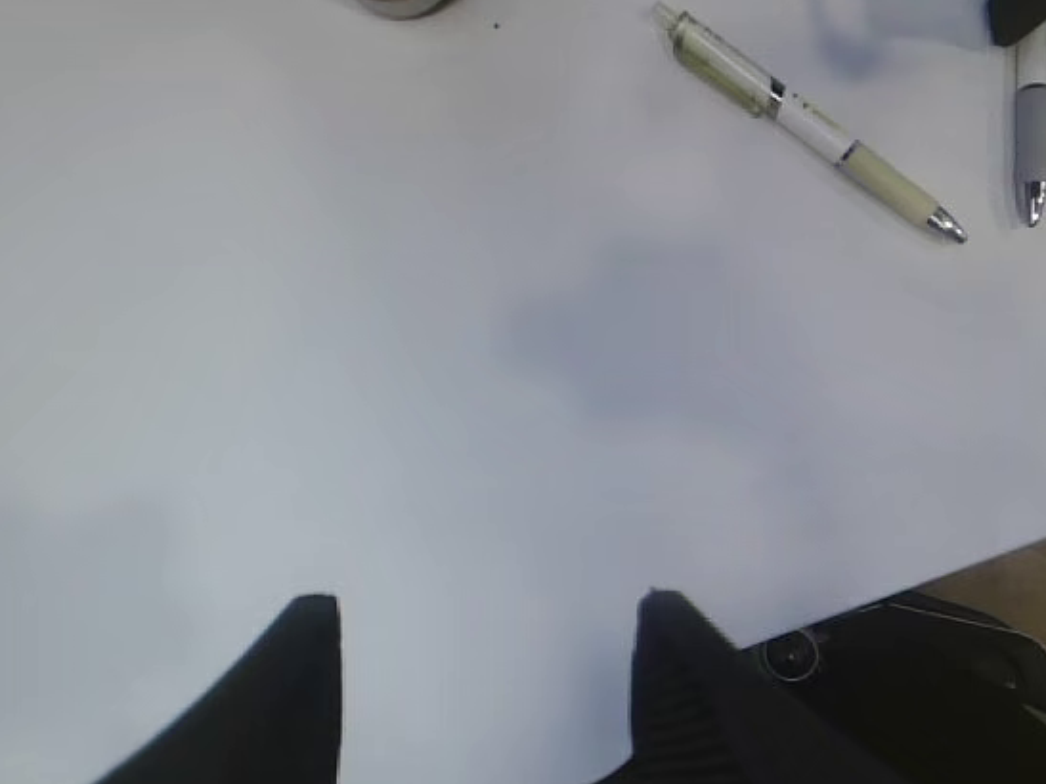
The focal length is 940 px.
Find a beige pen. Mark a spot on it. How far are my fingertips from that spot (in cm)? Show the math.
Where the fingertips would meet: pixel (486, 661), depth: about 12.0 cm
Beige pen: pixel (702, 50), depth: about 36.1 cm
Ahead = object depth - fingertip depth = 36.1 - 12.0 = 24.1 cm
Right of the fingertips: about 8.7 cm
Down from the fingertips: about -17.0 cm
Total distance = sqrt(ahead^2 + right^2 + down^2) = sqrt(24.1^2 + 8.7^2 + (-17.0)^2) = 30.7 cm
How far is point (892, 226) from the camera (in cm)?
35.6
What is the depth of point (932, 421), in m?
0.34
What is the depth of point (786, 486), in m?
0.34
